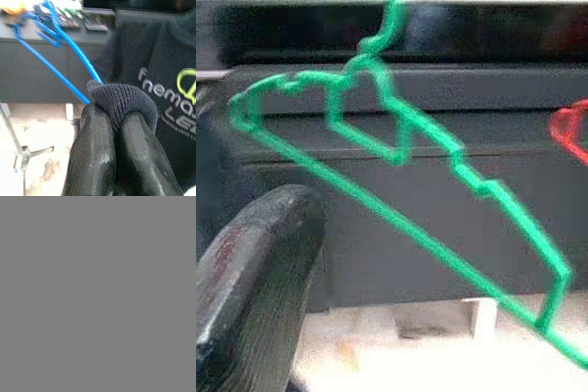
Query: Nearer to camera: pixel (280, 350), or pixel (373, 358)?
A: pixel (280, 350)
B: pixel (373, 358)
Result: A
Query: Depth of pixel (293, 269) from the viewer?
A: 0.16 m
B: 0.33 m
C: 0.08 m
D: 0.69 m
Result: C
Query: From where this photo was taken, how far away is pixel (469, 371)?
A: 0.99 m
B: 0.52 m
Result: A
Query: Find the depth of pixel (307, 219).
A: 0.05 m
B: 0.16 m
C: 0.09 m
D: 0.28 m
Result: C
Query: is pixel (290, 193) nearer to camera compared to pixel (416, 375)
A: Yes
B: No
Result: A
